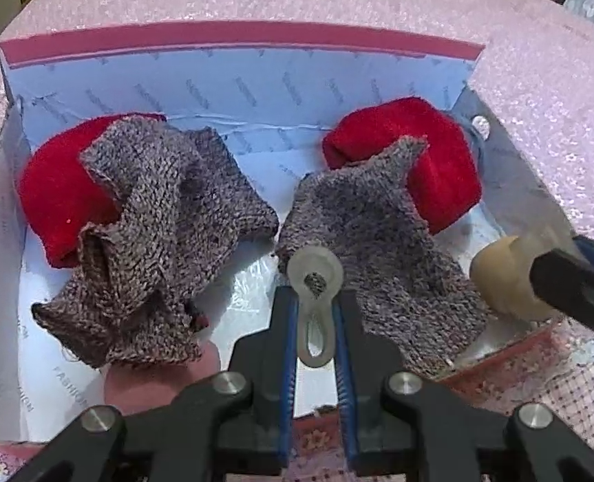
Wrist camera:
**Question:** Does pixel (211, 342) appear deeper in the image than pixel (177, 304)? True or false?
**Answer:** true

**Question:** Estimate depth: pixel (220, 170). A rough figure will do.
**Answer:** 21 cm

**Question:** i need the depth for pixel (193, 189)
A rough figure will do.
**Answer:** 18 cm

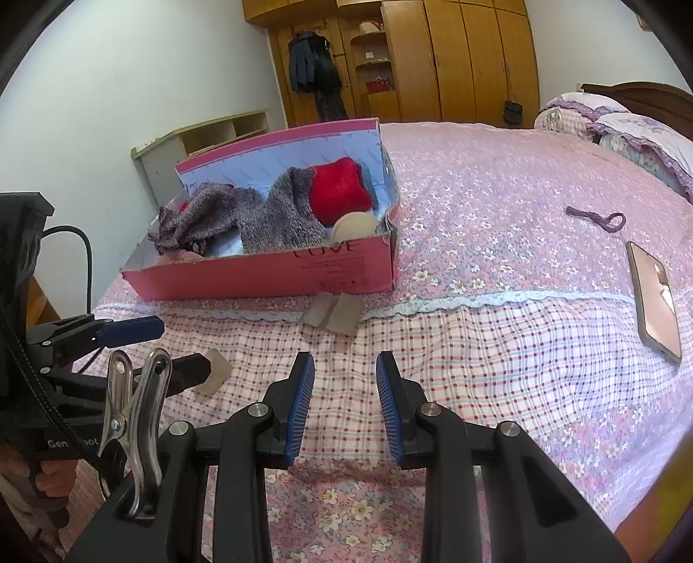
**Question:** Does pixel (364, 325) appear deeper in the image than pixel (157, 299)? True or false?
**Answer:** false

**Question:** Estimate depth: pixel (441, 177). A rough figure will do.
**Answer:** 31 cm

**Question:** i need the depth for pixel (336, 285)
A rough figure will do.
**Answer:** 19 cm

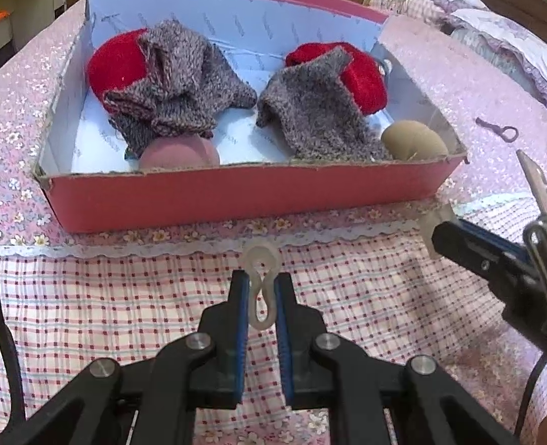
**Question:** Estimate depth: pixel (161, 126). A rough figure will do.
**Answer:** 13 cm

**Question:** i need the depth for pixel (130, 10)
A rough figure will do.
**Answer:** 18 cm

